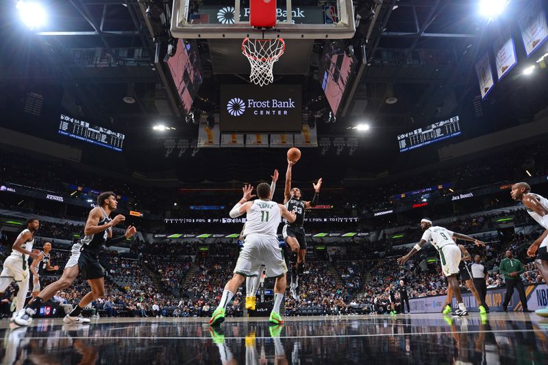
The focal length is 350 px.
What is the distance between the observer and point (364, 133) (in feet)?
85.1

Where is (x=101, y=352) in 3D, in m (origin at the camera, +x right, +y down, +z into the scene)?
(-1.12, 1.10, 2.25)

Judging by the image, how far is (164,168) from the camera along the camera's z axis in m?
33.8

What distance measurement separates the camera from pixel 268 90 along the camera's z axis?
15531 millimetres

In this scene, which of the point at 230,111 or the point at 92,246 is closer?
the point at 92,246

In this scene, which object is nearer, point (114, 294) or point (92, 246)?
point (92, 246)

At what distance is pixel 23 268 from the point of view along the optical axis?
757 cm

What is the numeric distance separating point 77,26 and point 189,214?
76.6ft

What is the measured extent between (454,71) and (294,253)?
11.7 metres

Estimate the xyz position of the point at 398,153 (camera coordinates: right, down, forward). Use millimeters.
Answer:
(10943, -2593, 30703)

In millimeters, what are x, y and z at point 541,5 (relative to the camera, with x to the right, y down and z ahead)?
(7351, -4857, 9586)

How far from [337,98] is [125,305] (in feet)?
50.3

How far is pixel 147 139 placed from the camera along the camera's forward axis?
27.0m

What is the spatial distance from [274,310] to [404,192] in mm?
31739

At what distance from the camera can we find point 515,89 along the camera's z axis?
18.9m

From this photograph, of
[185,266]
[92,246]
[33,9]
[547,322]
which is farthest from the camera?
[185,266]

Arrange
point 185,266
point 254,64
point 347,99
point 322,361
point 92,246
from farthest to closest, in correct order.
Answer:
1. point 185,266
2. point 347,99
3. point 254,64
4. point 92,246
5. point 322,361

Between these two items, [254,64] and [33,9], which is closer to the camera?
[254,64]

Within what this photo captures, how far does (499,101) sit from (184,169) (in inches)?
971

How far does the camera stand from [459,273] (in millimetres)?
7672

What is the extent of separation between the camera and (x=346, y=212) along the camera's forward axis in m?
37.2

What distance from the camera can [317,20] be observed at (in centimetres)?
946

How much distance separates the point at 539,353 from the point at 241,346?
1.80m
